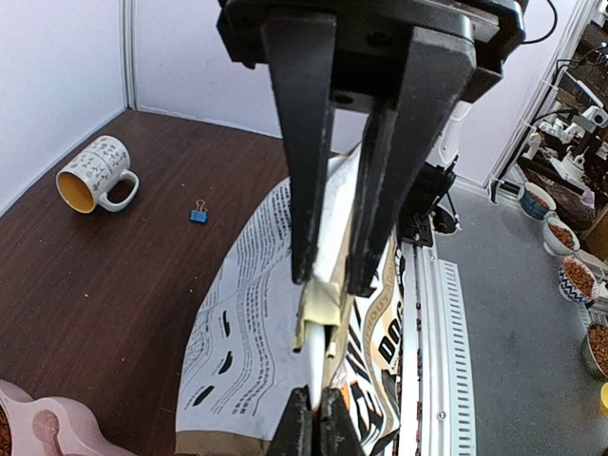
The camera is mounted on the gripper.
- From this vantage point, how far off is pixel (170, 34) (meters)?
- About 0.624 m from the camera.
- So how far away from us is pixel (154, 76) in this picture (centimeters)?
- The camera is 70.3 cm from pixel (154, 76).
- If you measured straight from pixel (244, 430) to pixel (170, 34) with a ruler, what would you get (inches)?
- ~32.8 in
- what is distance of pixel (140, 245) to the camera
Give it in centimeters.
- Pixel (140, 245) sits about 43.2 cm away.
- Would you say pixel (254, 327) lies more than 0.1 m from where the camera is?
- yes
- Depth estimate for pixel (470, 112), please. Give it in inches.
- Estimated at 25.4 in.
